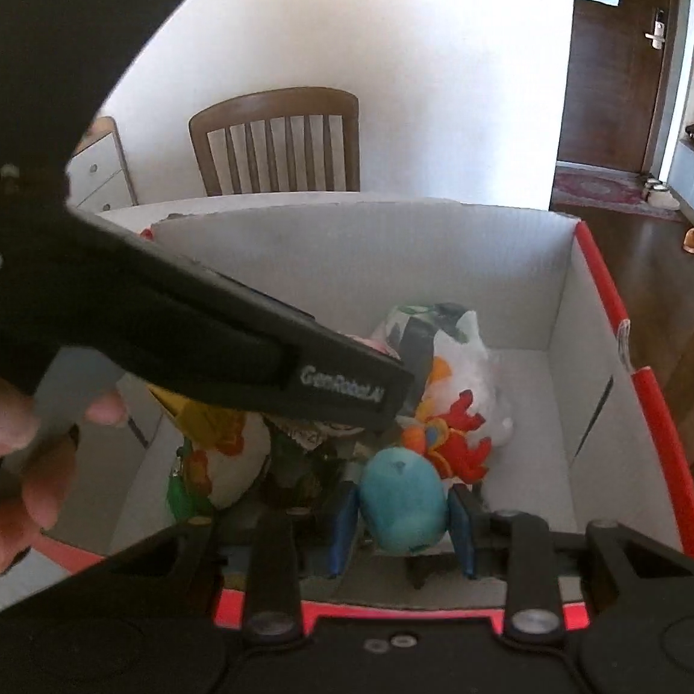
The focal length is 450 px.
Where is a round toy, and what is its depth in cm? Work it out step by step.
Location: (402, 493)
Endpoints: (396, 447), (409, 553)
Apparent size = √((409 - 396)² + (553 - 447)²) = 107 px
Actual size ≈ 3.3 cm
Depth = focal length · actual size / apparent size = 450 · 3.3 / 107 = 13.9 cm
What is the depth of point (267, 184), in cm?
110.4
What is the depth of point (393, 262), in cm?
27.2
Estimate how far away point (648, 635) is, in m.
0.049
